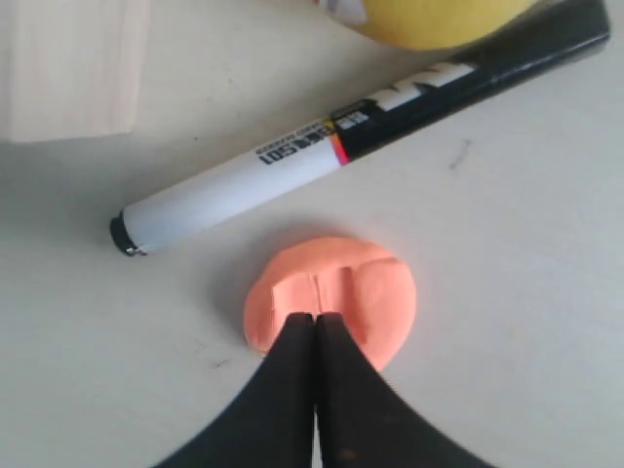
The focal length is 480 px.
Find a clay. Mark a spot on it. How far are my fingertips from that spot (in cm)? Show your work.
Where the fingertips would meet: at (316, 350), depth ~ 12.0 cm
Clay: at (366, 288), depth ~ 14.2 cm
Ahead = object depth - fingertip depth = 14.2 - 12.0 = 2.2 cm
Right of the fingertips ~ 1.5 cm
Down from the fingertips ~ -1.2 cm
Straight-line distance = sqrt(ahead**2 + right**2 + down**2) = sqrt(2.2**2 + 1.5**2 + (-1.2)**2) = 2.9 cm
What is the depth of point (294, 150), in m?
0.134
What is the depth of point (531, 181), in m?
0.148
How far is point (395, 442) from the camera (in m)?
0.066
